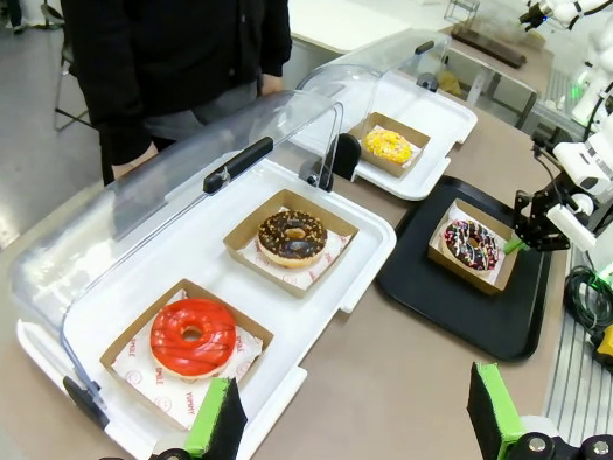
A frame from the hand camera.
The additional distance from the camera to the yellow donut at (x=389, y=145), beyond pixel (x=231, y=309), is 29.6 centimeters.
The additional distance from the camera to pixel (x=500, y=88), beyond pixel (x=445, y=158), is 114.7 centimeters.
The additional distance from the camera to the black tray at (x=426, y=283), beyond pixel (x=359, y=385), is 12.9 centimeters.
The Euclidean distance from the yellow donut at (x=389, y=145) to the black tray at (x=426, y=283) measures 29.6 centimeters.
